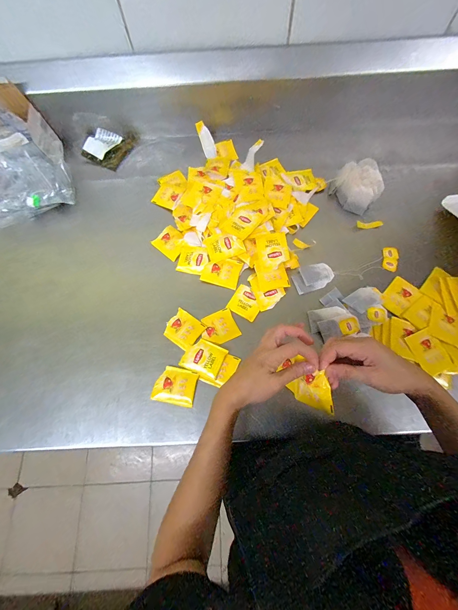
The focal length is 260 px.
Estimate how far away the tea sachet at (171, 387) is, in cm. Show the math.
Opposite edges: (155, 382), (195, 391)
True size ≈ 6.8 cm
Size in the image = √((195 - 155)² + (391 - 382)²) = 41 px
Depth = focal length · true size / size in the image = 260 · 6.8 / 41 = 43.1 cm
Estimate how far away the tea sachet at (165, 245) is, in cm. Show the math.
Opposite edges: (152, 240), (176, 260)
True size ≈ 6.3 cm
Size in the image = √((176 - 152)² + (260 - 240)²) = 31 px
Depth = focal length · true size / size in the image = 260 · 6.3 / 31 = 52.8 cm
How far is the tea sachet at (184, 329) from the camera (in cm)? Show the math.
Opposite edges: (169, 319), (197, 340)
True size ≈ 6.2 cm
Size in the image = √((197 - 169)² + (340 - 319)²) = 35 px
Depth = focal length · true size / size in the image = 260 · 6.2 / 35 = 46.1 cm
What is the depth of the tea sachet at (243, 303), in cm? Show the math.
Opposite edges: (233, 295), (259, 311)
True size ≈ 5.8 cm
Size in the image = √((259 - 233)² + (311 - 295)²) = 31 px
Depth = focal length · true size / size in the image = 260 · 5.8 / 31 = 48.6 cm
